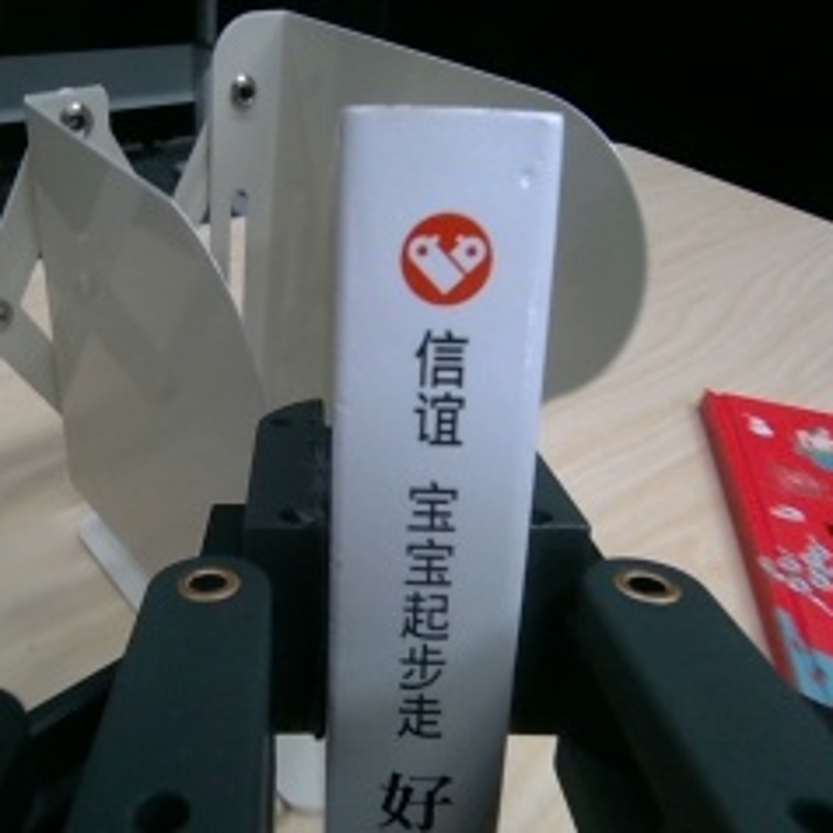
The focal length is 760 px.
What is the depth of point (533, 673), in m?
0.080
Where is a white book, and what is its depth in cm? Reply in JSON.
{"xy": [446, 449], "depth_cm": 6.7}
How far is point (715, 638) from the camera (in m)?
0.065
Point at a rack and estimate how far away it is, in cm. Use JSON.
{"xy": [99, 344], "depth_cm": 20.7}
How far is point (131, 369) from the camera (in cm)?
19.6
